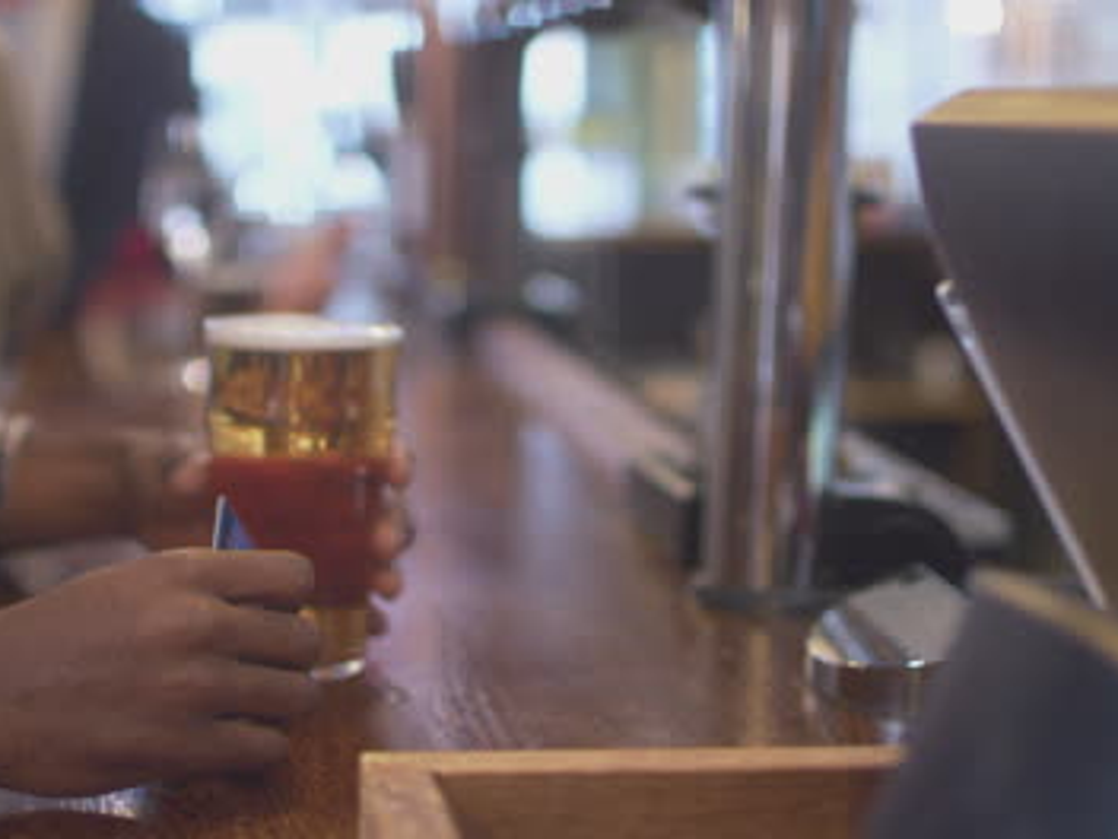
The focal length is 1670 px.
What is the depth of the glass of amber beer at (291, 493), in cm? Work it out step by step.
Endpoints: (346, 320), (321, 679)
Physical size ≈ 21.3 cm
Size in the image = sqrt((346 - 321)^2 + (679 - 320)^2) = 360 px
Depth = focal length * physical size / size in the image = 1670 * 21.3 / 360 = 98.8 cm
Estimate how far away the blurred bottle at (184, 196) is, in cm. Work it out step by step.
Endpoints: (161, 131), (212, 267)
Physical size ≈ 25.7 cm
Size in the image = sqrt((212 - 161)^2 + (267 - 131)^2) = 145 px
Depth = focal length * physical size / size in the image = 1670 * 25.7 / 145 = 296.0 cm
